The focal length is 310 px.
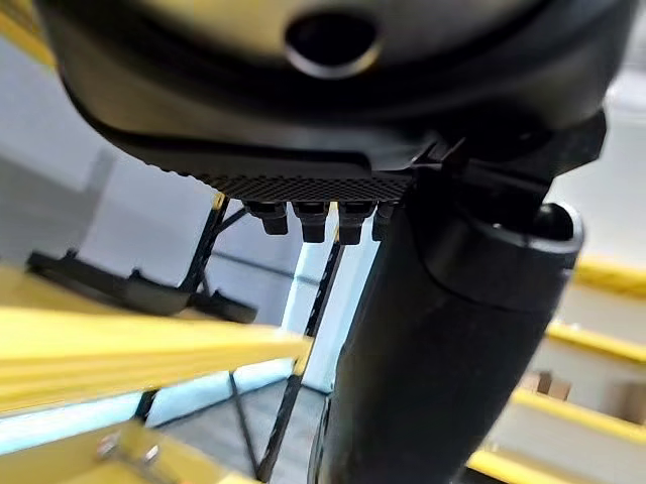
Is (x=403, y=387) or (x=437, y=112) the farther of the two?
(x=403, y=387)

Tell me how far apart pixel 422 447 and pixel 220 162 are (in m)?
0.086

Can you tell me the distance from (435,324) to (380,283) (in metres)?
0.017

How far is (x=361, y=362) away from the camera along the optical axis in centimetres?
8.8

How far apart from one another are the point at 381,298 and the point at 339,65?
5.4cm

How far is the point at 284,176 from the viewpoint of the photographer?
7.6 centimetres

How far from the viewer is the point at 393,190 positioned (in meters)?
0.081

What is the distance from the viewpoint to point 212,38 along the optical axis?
4.7 centimetres

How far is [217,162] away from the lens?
0.068 meters

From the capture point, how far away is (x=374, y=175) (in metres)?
0.073

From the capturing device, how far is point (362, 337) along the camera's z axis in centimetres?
8.7

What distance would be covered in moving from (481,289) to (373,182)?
0.118 ft

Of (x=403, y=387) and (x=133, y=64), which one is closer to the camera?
(x=133, y=64)

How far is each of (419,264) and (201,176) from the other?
57mm

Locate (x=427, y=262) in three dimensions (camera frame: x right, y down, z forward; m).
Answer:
(0.021, 0.002, 0.070)

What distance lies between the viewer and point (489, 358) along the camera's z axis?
0.070 metres

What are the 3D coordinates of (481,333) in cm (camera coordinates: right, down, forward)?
(3.3, 1.8, 6.8)

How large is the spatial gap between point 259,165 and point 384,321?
1.96 inches

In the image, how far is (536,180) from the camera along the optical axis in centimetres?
6.0

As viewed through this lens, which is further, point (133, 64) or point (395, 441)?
point (395, 441)

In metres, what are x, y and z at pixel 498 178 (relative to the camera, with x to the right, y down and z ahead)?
(0.033, -0.015, 0.061)
